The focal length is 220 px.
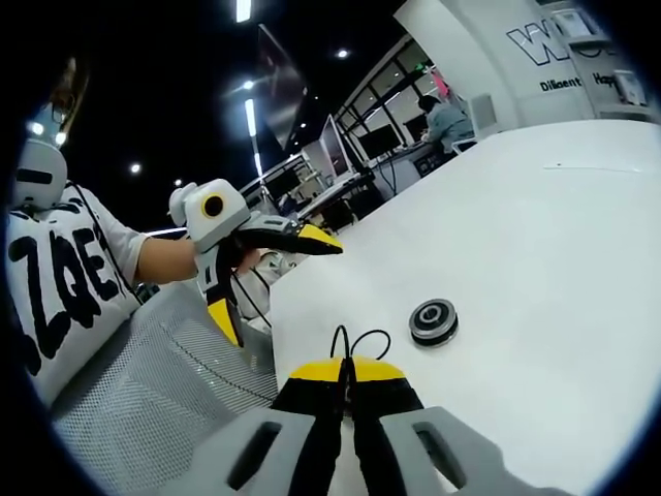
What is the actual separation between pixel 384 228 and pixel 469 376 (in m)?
0.388

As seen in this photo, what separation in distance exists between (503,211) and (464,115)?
1.966m

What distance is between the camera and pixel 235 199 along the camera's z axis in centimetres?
22.5

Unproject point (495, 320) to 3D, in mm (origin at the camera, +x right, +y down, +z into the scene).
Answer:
(127, 54, 142)

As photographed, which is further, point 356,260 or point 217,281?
point 356,260

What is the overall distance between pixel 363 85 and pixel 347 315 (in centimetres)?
460.8

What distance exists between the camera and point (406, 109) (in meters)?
3.185

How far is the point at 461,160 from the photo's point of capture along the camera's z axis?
63.6 cm

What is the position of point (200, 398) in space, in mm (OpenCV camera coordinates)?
(-149, 152, 159)

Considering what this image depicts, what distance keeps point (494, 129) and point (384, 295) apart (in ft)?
6.650

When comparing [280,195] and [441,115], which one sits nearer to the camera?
[441,115]

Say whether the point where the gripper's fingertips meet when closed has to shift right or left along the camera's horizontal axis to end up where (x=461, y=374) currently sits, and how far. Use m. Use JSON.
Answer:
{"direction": "right", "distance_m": 0.084}

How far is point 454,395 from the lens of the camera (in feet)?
0.372

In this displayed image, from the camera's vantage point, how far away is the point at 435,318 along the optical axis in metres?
0.165

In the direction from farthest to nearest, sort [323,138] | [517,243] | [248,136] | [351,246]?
1. [248,136]
2. [323,138]
3. [351,246]
4. [517,243]

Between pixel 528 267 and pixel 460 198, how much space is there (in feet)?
0.866

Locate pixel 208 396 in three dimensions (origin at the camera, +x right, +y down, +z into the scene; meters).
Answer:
(-0.144, 0.153, 0.168)

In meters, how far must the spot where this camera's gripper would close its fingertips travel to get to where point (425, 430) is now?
0.082

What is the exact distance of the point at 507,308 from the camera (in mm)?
142

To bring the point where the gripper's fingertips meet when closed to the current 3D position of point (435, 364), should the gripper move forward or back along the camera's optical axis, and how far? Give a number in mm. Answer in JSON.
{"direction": "forward", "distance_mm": 22}

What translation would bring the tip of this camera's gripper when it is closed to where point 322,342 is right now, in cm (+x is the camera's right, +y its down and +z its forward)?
(-2.6, 4.6, 12.8)

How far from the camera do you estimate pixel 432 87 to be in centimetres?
245.5

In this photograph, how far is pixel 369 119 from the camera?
13.236ft

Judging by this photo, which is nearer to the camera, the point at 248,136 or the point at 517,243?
the point at 517,243

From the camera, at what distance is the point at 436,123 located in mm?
1620

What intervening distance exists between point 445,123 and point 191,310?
215.2 centimetres

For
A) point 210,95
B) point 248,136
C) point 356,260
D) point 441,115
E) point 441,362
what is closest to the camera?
point 441,362
